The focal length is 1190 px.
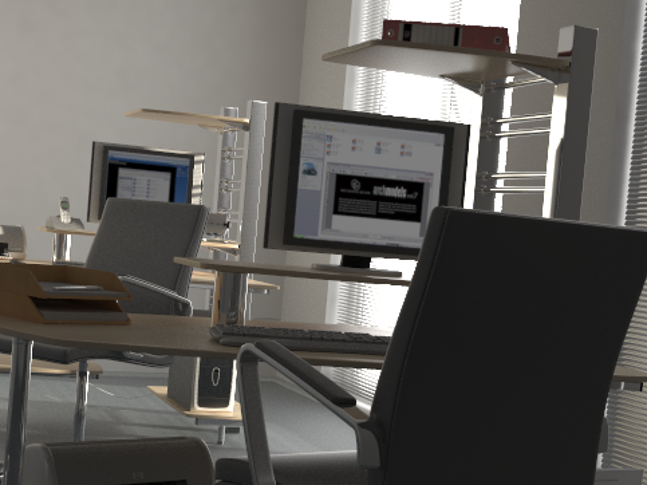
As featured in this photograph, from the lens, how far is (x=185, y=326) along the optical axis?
2915mm

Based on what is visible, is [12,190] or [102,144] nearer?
[102,144]

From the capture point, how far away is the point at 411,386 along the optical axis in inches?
73.1

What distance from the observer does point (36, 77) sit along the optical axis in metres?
7.11

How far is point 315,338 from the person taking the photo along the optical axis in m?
2.63

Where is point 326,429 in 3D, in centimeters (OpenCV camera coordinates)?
(1, 94, 594)

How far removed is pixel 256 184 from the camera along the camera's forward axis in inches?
221

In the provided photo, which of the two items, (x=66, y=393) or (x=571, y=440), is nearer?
(x=571, y=440)

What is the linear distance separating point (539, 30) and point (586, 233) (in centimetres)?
307

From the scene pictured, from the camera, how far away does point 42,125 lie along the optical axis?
281 inches

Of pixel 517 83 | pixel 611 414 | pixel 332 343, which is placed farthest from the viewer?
pixel 611 414

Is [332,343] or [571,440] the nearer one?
[571,440]

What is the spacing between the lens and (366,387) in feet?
21.1

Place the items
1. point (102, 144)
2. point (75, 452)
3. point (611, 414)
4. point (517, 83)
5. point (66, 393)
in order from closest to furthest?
point (75, 452)
point (517, 83)
point (611, 414)
point (102, 144)
point (66, 393)

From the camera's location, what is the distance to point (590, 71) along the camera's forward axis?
3.00 meters

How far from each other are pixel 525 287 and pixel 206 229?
3.85 meters

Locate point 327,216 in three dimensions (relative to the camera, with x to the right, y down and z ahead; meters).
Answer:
(0.01, -0.07, 3.09)

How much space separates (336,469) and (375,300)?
4.48 m

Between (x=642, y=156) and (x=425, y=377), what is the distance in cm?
260

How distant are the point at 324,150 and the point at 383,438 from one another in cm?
133

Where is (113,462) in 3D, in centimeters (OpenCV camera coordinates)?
(-49, 52, 283)

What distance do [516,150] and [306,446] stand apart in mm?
1658

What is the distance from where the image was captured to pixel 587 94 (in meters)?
3.00
